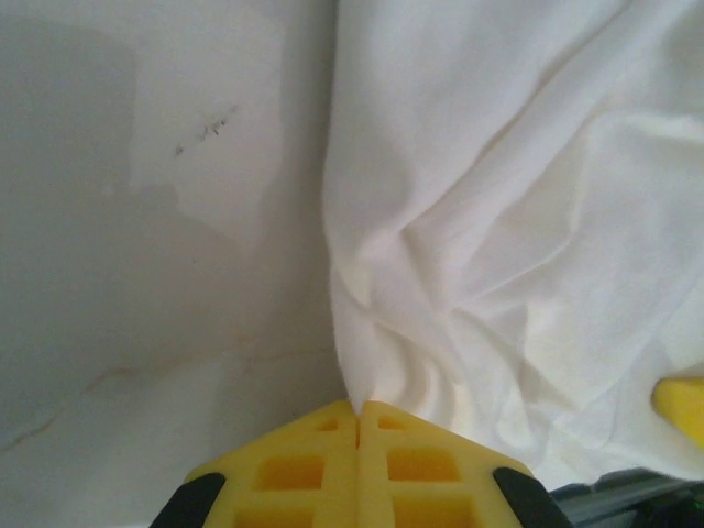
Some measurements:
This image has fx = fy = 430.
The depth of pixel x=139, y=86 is 73 mm.
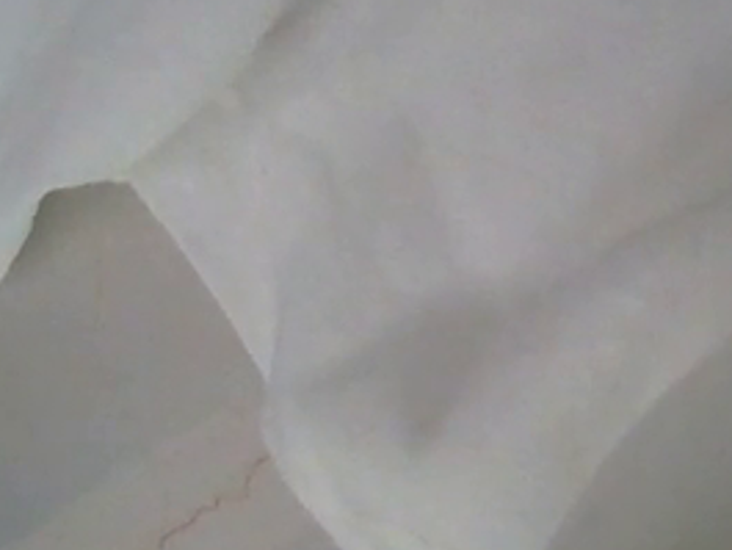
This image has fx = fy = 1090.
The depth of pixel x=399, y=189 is 172 mm.
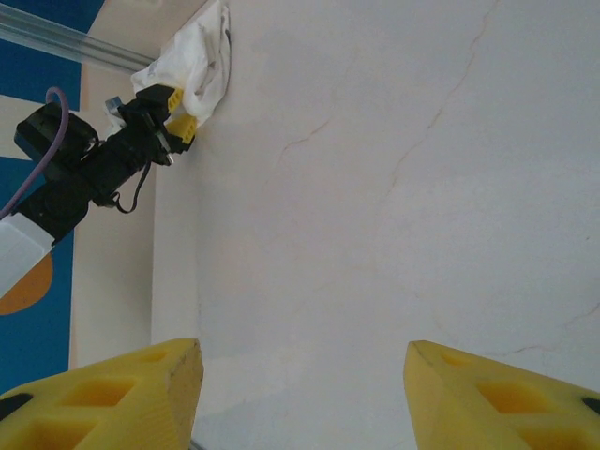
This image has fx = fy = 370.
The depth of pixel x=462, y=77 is 275 mm.
